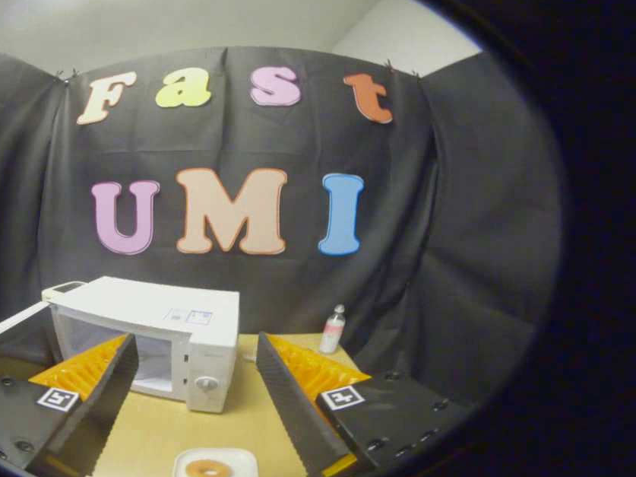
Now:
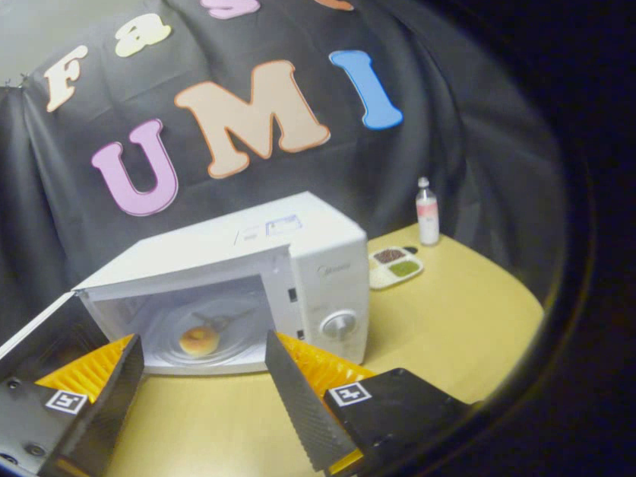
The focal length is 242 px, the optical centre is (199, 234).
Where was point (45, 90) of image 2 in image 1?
[84, 100]
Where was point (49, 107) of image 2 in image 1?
[80, 120]
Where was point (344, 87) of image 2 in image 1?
[320, 209]
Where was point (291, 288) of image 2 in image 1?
[186, 354]
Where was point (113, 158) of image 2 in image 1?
[110, 196]
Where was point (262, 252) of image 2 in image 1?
[176, 331]
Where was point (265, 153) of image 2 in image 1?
[226, 247]
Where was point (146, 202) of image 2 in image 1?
[120, 243]
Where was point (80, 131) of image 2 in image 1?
[94, 158]
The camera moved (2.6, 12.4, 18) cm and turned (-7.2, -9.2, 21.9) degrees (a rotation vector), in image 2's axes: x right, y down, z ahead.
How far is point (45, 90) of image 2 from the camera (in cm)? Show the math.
Same point in image 1: (84, 100)
Lens distortion: too large to triangulate
Estimated depth ≈ 72.6 cm
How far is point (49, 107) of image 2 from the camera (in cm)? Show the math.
Same point in image 1: (80, 120)
Lens distortion: too large to triangulate
Estimated depth ≈ 74.5 cm
